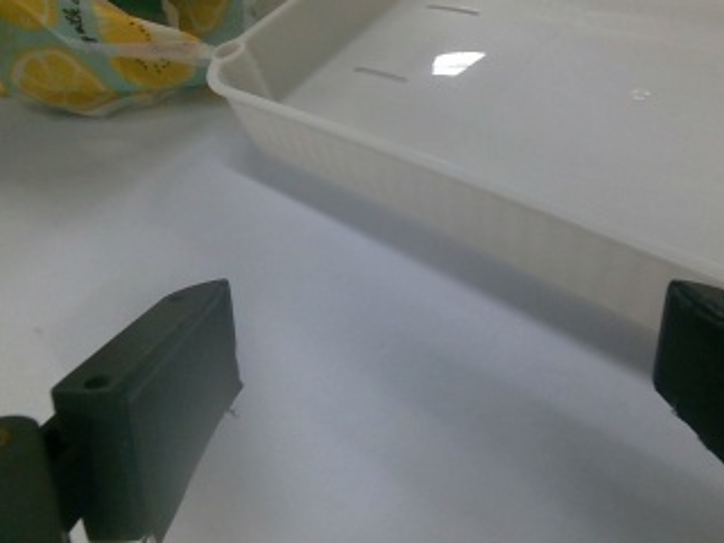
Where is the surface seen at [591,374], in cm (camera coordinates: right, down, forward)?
(6.6, 2.9, 13.5)

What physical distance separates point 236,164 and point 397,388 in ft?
0.45

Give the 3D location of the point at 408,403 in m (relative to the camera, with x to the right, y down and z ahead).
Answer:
(0.014, 0.040, 0.146)

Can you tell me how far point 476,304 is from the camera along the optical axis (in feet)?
0.52

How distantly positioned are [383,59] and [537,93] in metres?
0.08

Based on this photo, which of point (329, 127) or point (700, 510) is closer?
point (700, 510)

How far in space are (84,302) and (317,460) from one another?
127 mm

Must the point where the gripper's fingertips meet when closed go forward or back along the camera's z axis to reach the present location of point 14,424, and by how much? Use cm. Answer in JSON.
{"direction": "back", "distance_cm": 4.9}

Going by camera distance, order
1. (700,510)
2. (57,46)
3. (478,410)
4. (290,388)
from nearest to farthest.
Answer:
1. (700,510)
2. (478,410)
3. (290,388)
4. (57,46)

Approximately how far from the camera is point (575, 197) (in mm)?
172

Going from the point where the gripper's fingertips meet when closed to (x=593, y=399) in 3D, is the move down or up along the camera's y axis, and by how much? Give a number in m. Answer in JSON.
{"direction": "down", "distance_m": 0.029}

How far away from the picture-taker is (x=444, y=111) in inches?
8.50

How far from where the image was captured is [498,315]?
0.15 metres

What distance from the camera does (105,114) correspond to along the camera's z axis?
287 mm

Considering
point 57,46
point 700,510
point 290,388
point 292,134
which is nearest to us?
point 700,510

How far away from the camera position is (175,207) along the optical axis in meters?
0.23

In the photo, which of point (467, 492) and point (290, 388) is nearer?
point (467, 492)

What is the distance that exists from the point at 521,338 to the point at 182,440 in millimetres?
105

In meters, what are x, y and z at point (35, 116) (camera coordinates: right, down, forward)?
(-0.200, -0.095, 0.316)

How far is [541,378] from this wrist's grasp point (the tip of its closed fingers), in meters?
0.05

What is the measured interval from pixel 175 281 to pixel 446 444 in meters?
0.13

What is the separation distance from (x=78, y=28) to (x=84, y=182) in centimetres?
7.4

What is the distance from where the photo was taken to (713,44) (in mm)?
196

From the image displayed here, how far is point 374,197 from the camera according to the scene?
0.19m

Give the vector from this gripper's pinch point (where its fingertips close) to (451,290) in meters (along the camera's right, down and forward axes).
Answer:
(0.013, 0.000, 0.053)

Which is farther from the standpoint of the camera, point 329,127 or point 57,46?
point 57,46

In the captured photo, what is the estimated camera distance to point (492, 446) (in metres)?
0.13
